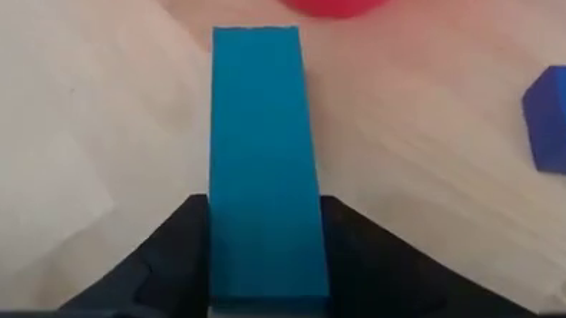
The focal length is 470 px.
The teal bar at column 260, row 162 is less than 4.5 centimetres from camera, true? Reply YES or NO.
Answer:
NO
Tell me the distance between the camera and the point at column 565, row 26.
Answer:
12.9 centimetres
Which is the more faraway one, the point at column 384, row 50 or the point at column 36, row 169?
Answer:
the point at column 384, row 50
